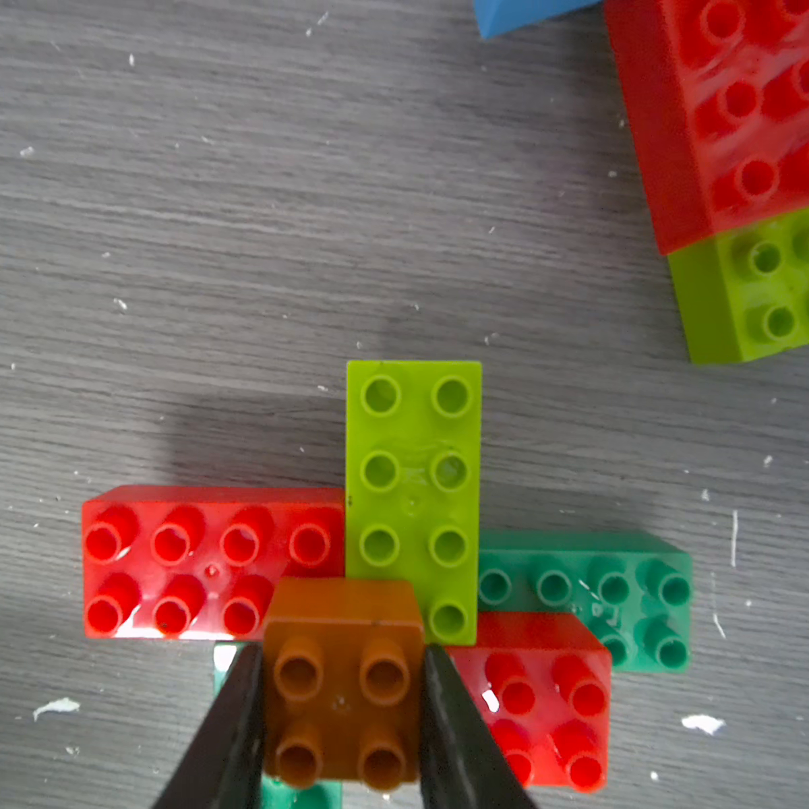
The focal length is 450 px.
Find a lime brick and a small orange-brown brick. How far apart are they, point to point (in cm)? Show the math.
Lime brick: at (413, 402), depth: about 10.1 cm
Small orange-brown brick: at (341, 627), depth: about 8.5 cm
Difference in the image plane: about 4.3 cm
Depth difference = 10.1 - 8.5 = 1.6 cm
Straight-line distance = sqrt(difference in the image plane^2 + depth difference^2) = sqrt(4.3^2 + 1.6^2) = 4.6 cm
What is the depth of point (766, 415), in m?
0.138
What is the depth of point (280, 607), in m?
0.090
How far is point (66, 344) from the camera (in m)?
0.144
